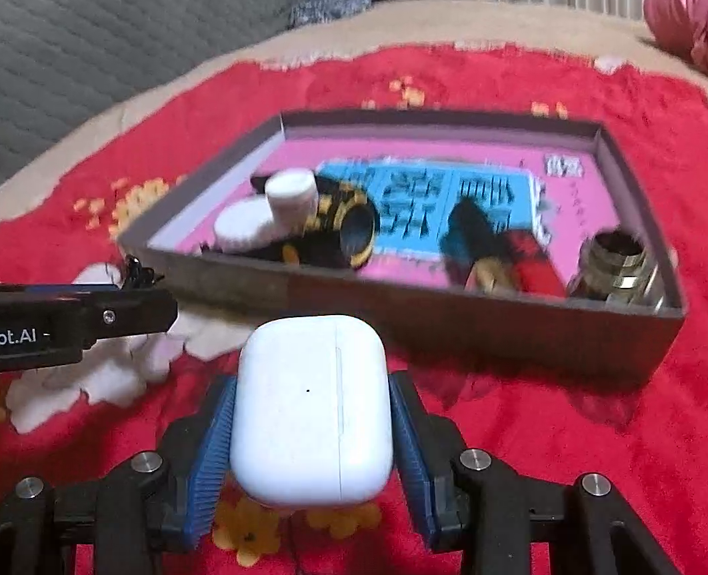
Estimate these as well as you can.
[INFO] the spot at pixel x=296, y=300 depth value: 19.1 cm.
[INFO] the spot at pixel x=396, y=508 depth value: 13.2 cm.
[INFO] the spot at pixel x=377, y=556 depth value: 11.9 cm.
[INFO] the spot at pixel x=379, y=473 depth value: 9.4 cm.
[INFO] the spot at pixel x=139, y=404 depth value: 17.5 cm.
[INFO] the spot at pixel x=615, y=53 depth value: 61.3 cm.
